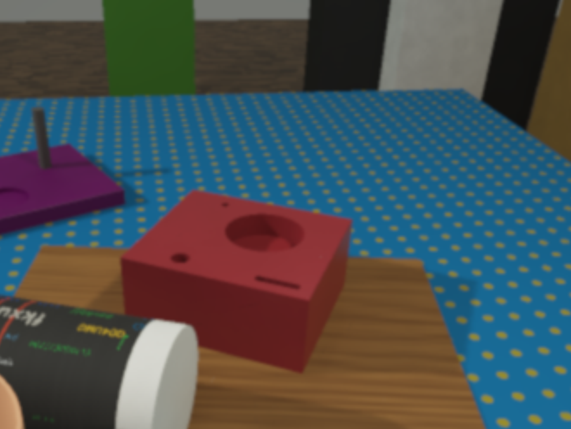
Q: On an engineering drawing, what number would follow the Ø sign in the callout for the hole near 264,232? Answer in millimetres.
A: 48
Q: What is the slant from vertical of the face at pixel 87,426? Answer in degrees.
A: 15
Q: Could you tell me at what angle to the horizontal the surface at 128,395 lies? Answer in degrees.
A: 48
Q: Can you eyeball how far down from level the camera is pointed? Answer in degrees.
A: 27
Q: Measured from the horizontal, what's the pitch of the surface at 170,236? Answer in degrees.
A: 0
